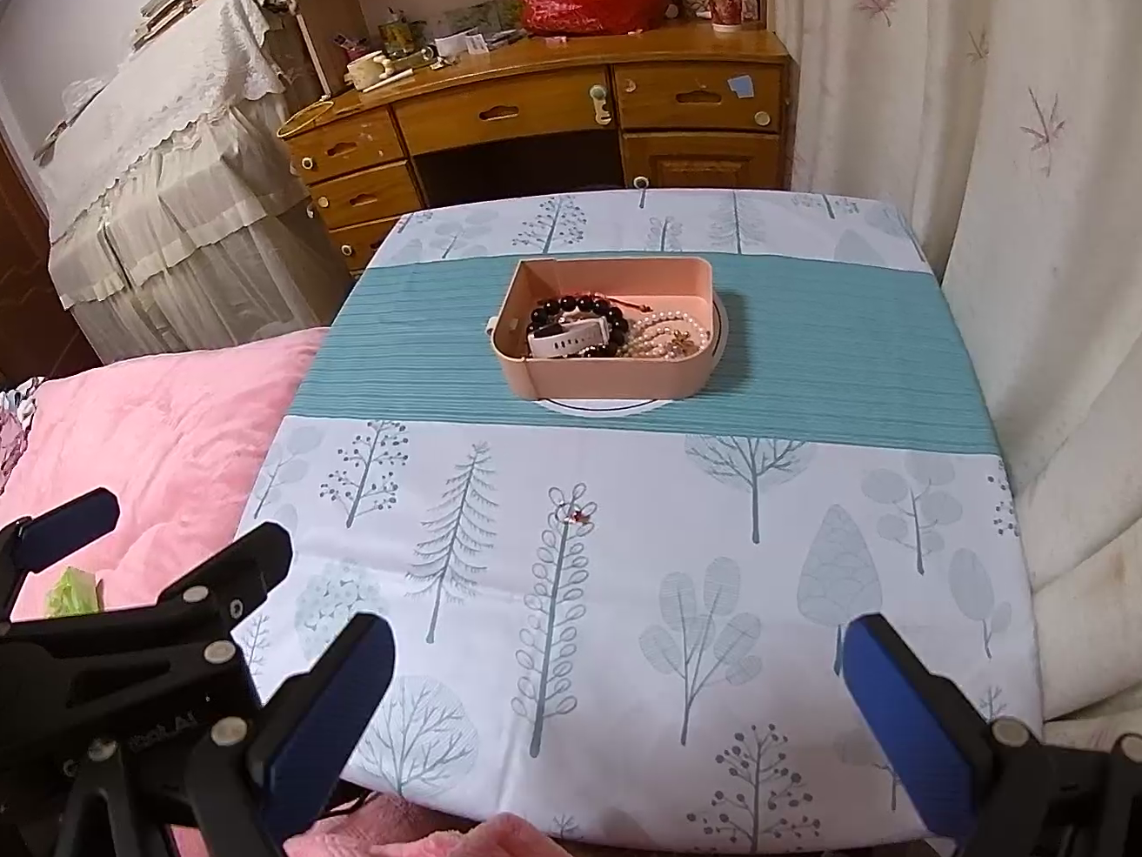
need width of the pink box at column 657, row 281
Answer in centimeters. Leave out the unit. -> 19.3
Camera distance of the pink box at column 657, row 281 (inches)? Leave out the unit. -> 18.4
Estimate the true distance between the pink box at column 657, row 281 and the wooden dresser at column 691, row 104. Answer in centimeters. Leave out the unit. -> 69.0
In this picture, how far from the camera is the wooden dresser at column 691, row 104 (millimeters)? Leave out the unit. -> 877
